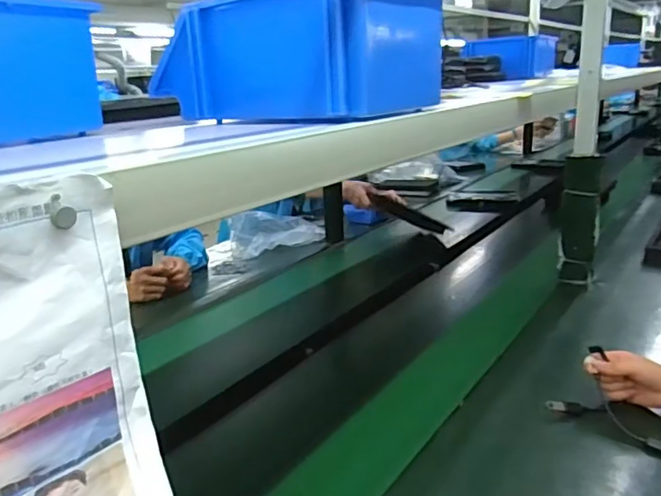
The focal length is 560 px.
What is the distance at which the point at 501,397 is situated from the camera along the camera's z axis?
915 mm

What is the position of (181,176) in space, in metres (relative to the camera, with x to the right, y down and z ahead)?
(-0.109, -0.052, 0.395)

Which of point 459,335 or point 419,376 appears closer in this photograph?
point 419,376

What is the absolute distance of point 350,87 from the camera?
54.9 cm

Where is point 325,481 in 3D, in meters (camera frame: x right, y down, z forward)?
(-0.009, 0.290, 0.704)

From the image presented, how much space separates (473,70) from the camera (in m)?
1.735

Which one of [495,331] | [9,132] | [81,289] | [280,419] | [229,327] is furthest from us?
[229,327]

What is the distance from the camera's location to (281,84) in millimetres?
663

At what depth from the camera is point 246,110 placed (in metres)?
0.678

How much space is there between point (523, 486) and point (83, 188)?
2.176ft

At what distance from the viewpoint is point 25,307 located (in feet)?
0.941

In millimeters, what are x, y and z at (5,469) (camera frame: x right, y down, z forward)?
(-167, 114, 279)

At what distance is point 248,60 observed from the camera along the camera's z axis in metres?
0.657

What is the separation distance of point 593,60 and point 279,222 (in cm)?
96.6

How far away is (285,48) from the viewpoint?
0.651m

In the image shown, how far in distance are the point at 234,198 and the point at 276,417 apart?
0.567 m

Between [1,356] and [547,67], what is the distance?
2.166 meters

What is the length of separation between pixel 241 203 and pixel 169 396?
2.782 ft

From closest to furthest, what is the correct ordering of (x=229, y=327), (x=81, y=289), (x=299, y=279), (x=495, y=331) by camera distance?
(x=81, y=289)
(x=495, y=331)
(x=229, y=327)
(x=299, y=279)

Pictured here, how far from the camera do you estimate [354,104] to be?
553mm

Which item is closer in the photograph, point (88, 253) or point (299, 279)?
point (88, 253)

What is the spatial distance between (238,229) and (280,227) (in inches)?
5.19

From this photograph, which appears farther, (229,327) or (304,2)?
(229,327)
